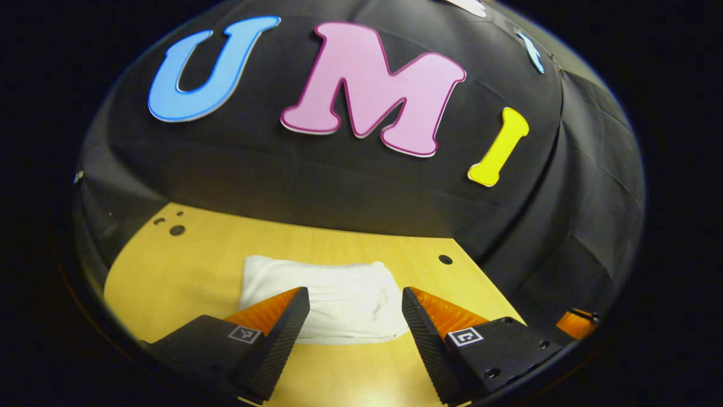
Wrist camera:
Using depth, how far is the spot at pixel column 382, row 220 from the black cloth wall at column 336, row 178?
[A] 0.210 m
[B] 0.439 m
[A]
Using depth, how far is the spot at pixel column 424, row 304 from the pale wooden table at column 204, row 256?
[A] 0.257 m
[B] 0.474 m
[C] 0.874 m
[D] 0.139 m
[B]
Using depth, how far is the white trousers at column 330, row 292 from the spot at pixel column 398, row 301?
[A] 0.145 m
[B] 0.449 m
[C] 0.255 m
[A]
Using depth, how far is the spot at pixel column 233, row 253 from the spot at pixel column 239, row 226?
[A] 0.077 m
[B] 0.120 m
[B]
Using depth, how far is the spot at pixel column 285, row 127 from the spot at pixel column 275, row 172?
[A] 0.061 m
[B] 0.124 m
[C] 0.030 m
[B]
